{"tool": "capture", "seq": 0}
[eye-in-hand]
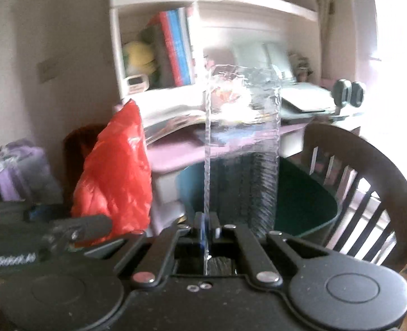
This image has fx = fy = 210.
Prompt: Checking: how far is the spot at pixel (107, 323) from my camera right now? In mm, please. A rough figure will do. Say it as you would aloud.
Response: Thirty-four millimetres

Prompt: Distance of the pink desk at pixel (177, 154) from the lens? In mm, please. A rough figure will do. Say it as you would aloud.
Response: Four hundred twenty-nine millimetres

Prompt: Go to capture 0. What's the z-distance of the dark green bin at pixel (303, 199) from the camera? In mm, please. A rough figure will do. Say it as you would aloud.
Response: Three hundred forty-four millimetres

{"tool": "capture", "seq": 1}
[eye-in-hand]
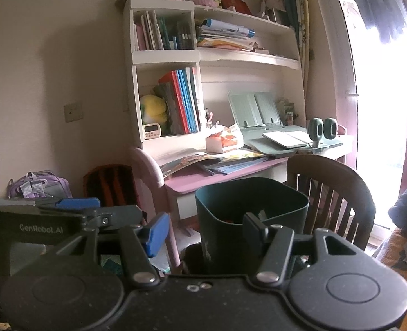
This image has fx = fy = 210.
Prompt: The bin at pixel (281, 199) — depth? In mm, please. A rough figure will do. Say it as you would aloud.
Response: Five hundred three millimetres

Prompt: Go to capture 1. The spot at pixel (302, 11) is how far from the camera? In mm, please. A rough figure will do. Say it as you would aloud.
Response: One thousand eleven millimetres

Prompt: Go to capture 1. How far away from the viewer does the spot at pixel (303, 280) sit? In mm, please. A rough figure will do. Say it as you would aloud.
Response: Fifty-one millimetres

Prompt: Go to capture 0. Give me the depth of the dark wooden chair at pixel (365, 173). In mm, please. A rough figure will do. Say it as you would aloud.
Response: Three hundred thirty-four millimetres

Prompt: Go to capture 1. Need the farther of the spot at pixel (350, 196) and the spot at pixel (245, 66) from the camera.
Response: The spot at pixel (245, 66)

